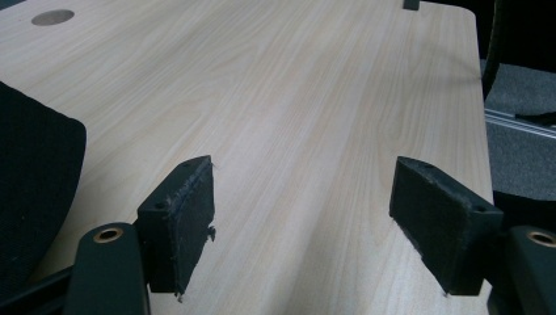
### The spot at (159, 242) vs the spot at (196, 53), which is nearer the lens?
spot at (159, 242)

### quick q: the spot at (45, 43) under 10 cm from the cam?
no

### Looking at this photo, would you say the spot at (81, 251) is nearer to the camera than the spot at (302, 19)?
yes

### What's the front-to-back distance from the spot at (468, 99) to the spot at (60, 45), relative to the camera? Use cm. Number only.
5.8

